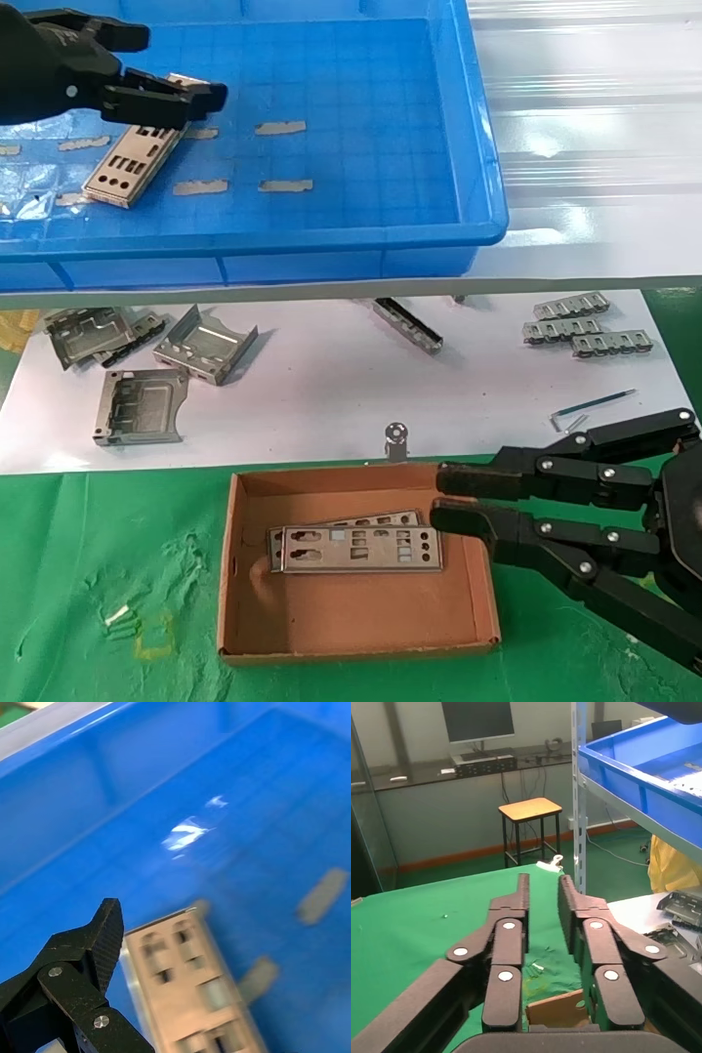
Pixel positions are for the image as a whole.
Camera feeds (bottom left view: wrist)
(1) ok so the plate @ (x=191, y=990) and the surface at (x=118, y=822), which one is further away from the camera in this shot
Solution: surface at (x=118, y=822)
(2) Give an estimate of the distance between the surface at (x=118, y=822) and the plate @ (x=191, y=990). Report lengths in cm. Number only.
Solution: 16.1
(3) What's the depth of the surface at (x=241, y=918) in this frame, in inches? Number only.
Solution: 9.2
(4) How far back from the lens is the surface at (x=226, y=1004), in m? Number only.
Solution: 0.191
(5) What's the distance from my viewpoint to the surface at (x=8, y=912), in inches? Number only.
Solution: 10.7
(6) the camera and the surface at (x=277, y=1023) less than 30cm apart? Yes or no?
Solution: yes
